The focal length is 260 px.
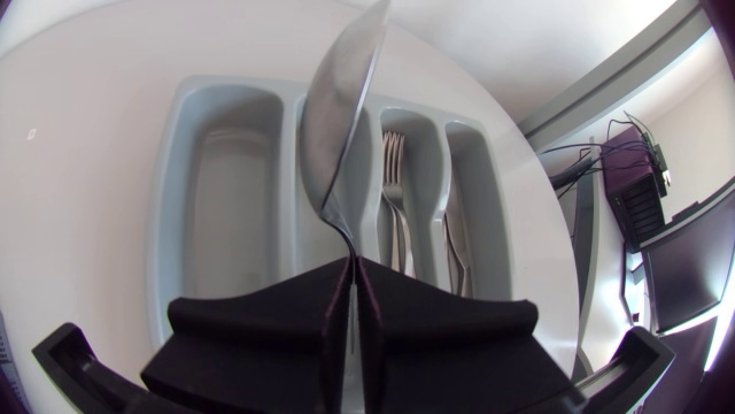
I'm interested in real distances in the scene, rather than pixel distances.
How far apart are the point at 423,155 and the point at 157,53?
318 mm

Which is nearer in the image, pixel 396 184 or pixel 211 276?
pixel 211 276

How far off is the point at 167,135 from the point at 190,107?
32 millimetres

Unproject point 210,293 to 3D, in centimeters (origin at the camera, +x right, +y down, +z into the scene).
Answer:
(-10.7, 7.3, 16.0)

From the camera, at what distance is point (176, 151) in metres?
0.15

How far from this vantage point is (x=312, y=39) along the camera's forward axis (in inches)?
11.25

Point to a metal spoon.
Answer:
(342,115)

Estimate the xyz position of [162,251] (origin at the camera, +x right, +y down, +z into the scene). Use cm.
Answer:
(-11.7, 3.5, 12.3)

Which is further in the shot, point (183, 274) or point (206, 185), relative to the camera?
point (206, 185)

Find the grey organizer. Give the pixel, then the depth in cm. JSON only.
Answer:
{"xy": [218, 183], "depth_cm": 18.9}

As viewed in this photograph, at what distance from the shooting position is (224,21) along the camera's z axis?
25.0 centimetres

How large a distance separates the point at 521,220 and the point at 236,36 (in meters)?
0.44

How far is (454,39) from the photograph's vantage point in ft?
1.47

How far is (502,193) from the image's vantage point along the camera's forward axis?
22.5 cm

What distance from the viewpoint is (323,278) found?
0.245 ft

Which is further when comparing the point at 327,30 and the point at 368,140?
the point at 327,30

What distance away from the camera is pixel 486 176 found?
0.771ft

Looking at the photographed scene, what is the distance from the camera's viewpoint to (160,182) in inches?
4.94

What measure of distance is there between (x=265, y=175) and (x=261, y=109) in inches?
2.11
